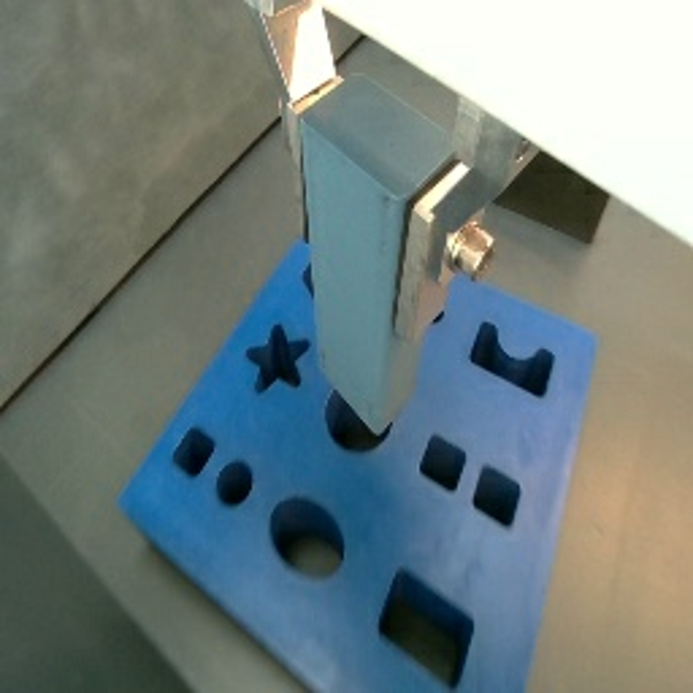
Tell me: the spot at column 198, row 634 or the spot at column 158, row 380, which is nearer the camera? Answer: The spot at column 198, row 634, by the look of it.
Tell me: the spot at column 531, row 307 or the spot at column 580, row 610, which is nearer the camera? Answer: The spot at column 580, row 610, by the look of it.
Tell me: the spot at column 90, row 266 or the spot at column 542, row 661, which is nearer the camera? Answer: The spot at column 542, row 661, by the look of it.
